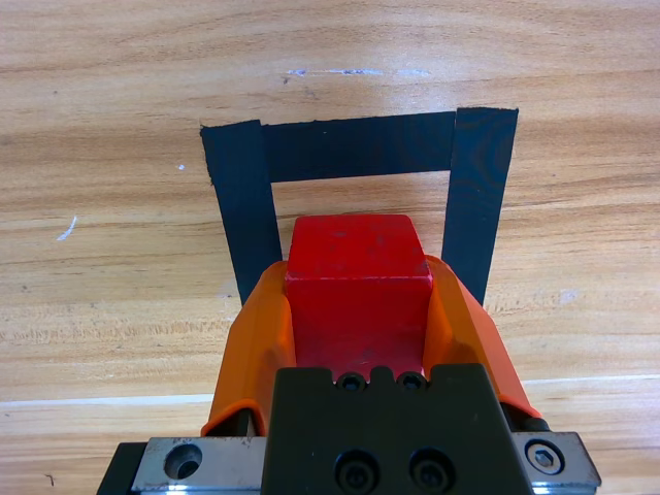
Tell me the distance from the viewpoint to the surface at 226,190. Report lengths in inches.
5.6 in

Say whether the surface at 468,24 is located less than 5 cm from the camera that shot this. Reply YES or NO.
NO

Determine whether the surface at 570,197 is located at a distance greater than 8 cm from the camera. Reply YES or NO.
YES

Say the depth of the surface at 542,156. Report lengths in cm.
13.7 cm

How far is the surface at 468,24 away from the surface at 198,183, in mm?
99 mm

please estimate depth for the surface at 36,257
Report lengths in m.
0.158 m

